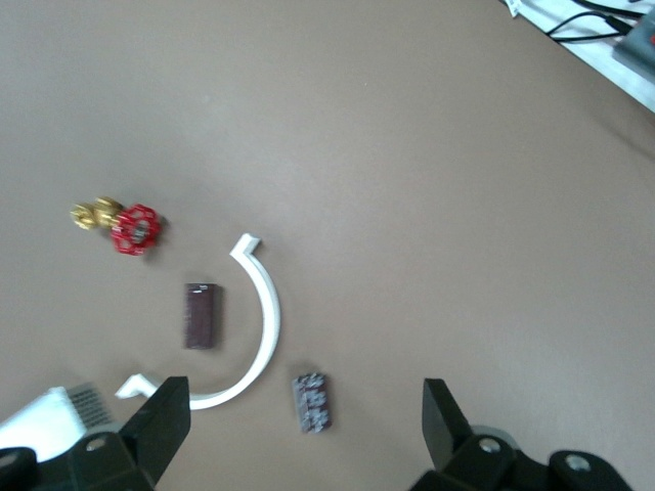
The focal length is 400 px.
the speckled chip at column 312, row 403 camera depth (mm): 353
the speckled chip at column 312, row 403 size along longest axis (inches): 2.0
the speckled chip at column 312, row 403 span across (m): 0.031
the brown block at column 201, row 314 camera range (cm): 37.1
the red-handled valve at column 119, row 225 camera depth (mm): 357
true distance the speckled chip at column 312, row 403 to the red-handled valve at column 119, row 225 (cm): 23.7
